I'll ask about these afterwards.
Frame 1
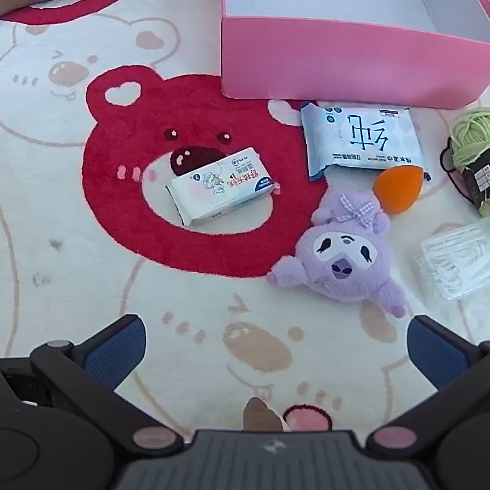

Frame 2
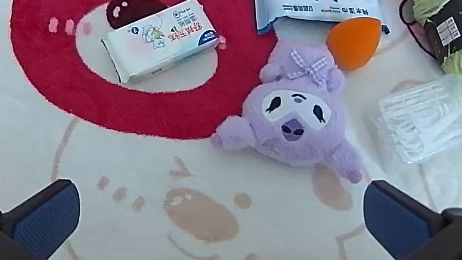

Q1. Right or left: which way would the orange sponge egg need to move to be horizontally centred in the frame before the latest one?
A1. left

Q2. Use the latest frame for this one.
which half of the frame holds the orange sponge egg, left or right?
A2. right

